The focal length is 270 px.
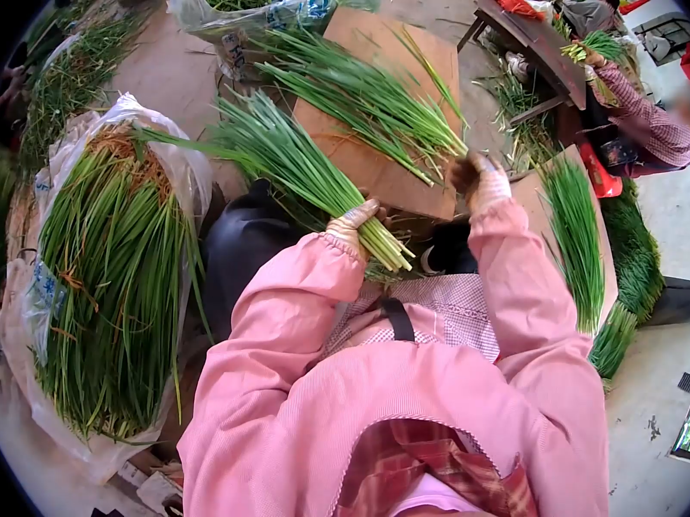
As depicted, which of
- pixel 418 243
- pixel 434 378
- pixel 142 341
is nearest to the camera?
pixel 434 378

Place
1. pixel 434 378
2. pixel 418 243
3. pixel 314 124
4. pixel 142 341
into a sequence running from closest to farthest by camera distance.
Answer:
pixel 434 378 → pixel 142 341 → pixel 314 124 → pixel 418 243

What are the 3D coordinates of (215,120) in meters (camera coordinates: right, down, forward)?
(-0.467, -0.487, 0.762)

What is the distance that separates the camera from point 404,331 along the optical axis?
0.37m

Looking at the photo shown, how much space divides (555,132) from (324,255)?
1522 mm

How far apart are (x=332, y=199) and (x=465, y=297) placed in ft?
0.98

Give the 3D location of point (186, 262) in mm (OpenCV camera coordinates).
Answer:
(-239, 6, 348)

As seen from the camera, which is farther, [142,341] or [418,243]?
[418,243]

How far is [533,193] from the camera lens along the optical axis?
481 mm

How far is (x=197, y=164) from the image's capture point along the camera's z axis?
354mm

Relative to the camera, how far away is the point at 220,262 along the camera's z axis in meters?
0.33

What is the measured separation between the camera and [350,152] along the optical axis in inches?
17.88

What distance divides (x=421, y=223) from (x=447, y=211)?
375mm

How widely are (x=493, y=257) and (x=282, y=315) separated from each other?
0.942 ft

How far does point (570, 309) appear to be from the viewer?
24.8 centimetres

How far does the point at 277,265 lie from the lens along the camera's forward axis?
33.1 centimetres

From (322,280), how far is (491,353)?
0.35 metres

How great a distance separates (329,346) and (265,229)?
19.4 cm

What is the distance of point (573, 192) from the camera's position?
485 millimetres

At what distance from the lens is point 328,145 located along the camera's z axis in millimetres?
443

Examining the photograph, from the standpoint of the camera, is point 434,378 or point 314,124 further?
point 314,124

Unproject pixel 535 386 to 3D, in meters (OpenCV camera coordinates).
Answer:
(0.200, 0.136, 0.201)
